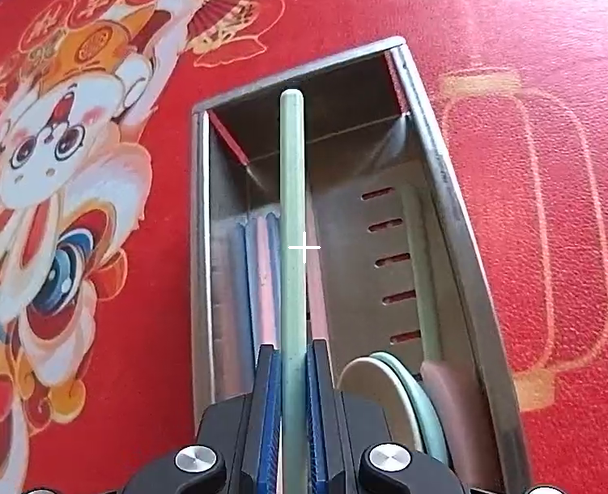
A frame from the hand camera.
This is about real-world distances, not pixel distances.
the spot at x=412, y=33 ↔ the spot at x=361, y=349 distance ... 169 millimetres.
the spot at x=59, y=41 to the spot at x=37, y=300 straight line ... 266 millimetres.
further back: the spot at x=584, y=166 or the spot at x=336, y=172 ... The spot at x=336, y=172.
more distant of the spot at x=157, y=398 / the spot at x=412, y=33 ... The spot at x=412, y=33.
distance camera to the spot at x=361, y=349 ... 183 millimetres.
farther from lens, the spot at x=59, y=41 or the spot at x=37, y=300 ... The spot at x=59, y=41.
